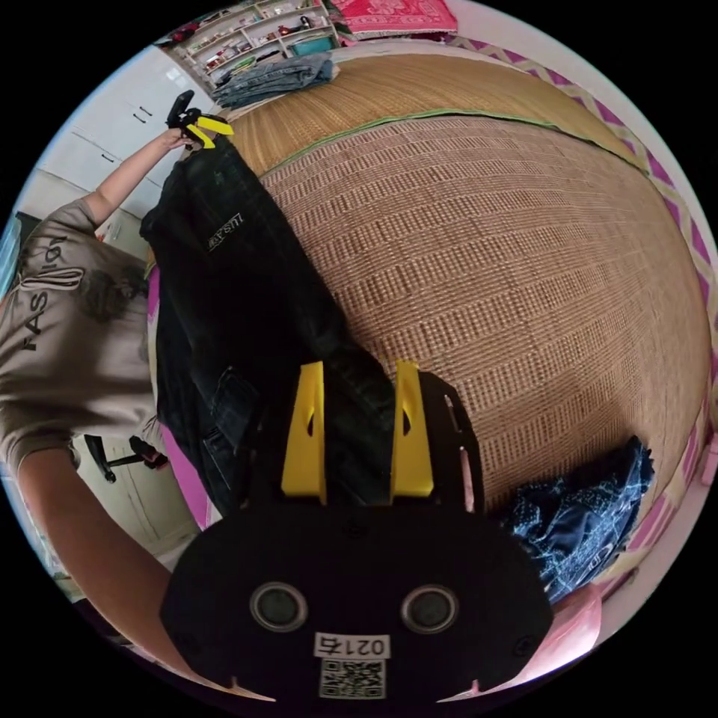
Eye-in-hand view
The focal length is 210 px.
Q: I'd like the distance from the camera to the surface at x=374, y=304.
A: 20.8 cm
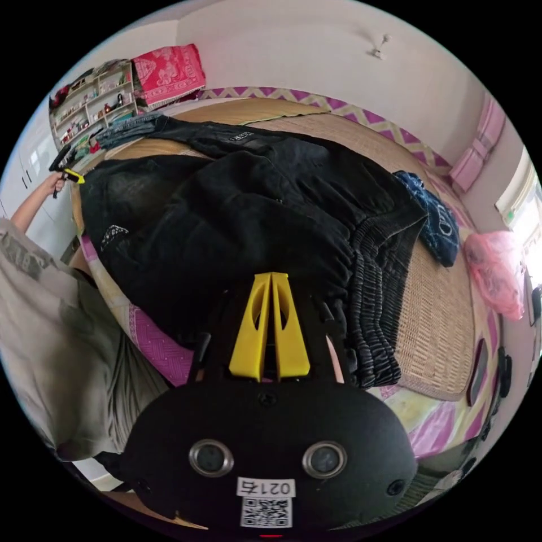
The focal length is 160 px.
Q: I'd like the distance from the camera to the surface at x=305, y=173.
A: 33.4 cm
